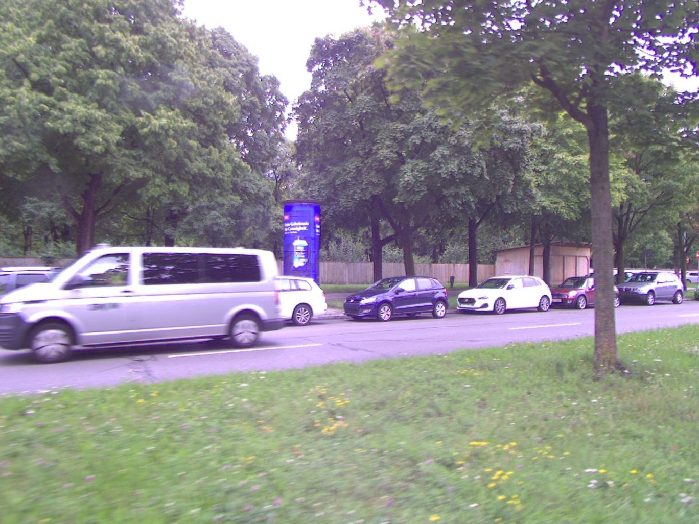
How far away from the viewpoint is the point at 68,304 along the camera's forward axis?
832 centimetres

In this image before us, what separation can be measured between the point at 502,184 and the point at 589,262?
13551 mm

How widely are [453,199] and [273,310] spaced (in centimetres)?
1792

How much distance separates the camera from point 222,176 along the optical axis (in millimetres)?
18665

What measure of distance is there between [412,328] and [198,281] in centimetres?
580

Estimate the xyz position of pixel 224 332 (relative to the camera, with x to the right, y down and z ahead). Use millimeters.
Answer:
(-2451, 1319, 9680)

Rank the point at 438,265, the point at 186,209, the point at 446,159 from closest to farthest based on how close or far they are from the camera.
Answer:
1. the point at 446,159
2. the point at 186,209
3. the point at 438,265

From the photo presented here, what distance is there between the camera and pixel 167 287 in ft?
29.7

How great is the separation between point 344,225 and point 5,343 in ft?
75.7

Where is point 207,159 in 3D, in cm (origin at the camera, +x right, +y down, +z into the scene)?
(-530, -367, 1845)

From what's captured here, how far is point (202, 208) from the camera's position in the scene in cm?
3610

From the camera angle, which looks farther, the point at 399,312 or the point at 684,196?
the point at 684,196

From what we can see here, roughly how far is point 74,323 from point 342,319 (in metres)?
8.51

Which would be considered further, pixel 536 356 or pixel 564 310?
pixel 564 310

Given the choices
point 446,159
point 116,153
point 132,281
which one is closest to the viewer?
point 132,281

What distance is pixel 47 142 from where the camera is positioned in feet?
52.4

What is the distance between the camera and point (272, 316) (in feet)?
33.7

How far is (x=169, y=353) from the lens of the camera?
8.87 meters

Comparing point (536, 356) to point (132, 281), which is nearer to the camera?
point (536, 356)

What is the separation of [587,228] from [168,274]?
23.2 ft

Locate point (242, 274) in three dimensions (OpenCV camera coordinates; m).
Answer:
(-2.17, 0.23, 10.03)

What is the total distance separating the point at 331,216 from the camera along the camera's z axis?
88.7 feet

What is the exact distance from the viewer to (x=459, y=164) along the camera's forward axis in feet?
59.2
